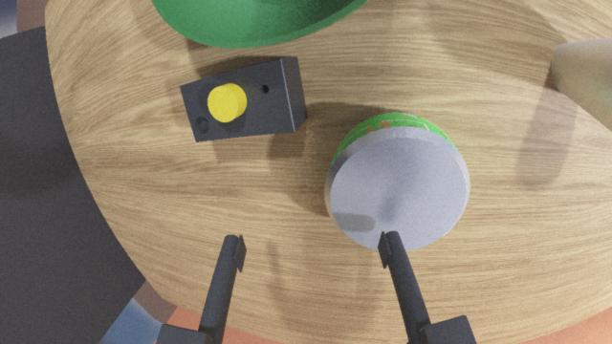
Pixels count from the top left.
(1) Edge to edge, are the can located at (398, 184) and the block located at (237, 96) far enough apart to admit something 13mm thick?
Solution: yes
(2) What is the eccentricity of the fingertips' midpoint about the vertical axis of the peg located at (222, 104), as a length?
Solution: about 85mm
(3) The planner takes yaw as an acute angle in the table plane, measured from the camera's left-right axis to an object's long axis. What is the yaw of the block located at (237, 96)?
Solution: about 10°
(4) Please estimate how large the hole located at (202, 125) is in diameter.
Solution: about 11mm
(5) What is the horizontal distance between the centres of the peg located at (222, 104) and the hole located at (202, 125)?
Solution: about 29mm
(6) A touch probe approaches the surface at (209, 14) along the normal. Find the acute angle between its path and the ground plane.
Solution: about 31°
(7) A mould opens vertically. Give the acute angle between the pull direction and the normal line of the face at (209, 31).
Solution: about 76°
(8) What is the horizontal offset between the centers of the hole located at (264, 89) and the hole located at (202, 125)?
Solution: about 50mm
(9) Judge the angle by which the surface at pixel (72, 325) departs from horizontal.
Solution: about 90°
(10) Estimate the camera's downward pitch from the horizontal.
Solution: about 57°
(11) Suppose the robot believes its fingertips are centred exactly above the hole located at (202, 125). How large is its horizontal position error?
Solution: about 92mm
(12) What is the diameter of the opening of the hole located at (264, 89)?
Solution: about 5mm
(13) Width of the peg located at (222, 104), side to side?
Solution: about 20mm
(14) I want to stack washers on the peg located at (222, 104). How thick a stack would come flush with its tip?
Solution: about 9mm
